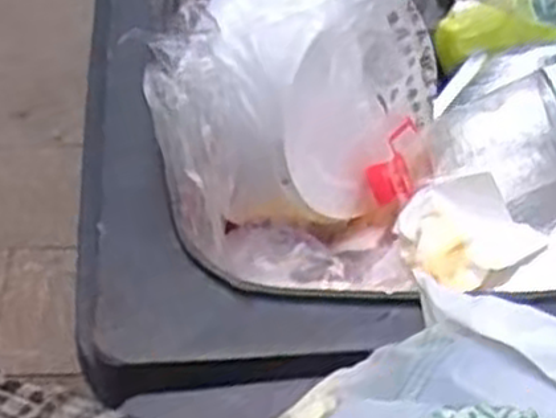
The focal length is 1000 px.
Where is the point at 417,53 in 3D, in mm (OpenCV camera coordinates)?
(107, -120, 767)

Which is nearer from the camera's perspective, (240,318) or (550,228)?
(240,318)

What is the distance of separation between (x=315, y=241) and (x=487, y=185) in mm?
135

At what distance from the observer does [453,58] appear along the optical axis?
88.1 centimetres

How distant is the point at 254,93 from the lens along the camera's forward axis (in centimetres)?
68.5

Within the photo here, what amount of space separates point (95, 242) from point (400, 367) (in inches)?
9.81

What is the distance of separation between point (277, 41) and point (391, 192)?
0.513ft

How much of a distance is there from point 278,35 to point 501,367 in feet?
1.103

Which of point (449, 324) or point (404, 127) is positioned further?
point (404, 127)

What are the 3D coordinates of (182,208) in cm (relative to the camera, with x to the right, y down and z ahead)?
(-6.0, 0.0, 63.4)

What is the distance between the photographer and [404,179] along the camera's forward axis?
0.761 metres

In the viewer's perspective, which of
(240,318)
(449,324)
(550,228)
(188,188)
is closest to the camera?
(449,324)

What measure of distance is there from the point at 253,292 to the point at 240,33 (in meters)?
0.201

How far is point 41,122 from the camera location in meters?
2.064

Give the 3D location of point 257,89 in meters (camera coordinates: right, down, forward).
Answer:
(-0.014, -0.081, 0.686)

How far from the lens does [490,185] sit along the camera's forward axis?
729 millimetres

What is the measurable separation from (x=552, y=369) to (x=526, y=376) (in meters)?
0.011

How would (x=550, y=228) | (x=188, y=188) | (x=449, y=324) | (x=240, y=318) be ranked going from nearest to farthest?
(x=449, y=324)
(x=240, y=318)
(x=188, y=188)
(x=550, y=228)

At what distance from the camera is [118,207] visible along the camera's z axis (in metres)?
0.638

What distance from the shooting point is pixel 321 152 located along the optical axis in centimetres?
73.4

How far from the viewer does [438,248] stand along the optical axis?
27.74 inches

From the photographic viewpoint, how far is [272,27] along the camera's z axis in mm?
678
